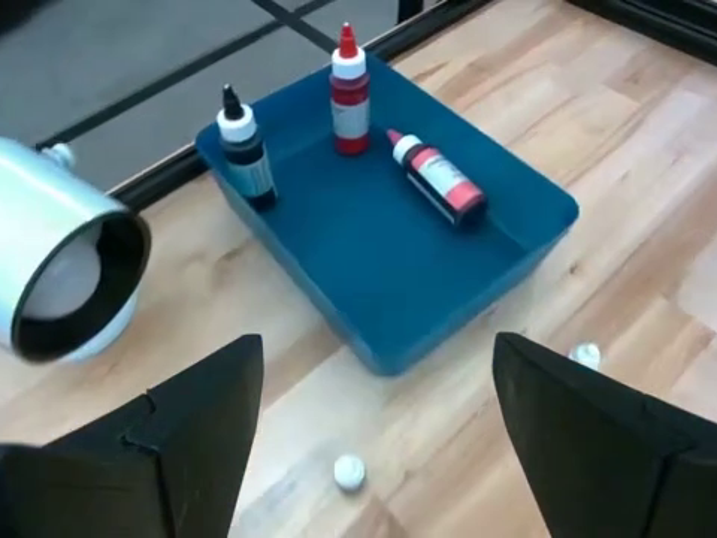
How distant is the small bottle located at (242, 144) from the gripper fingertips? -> 300 mm
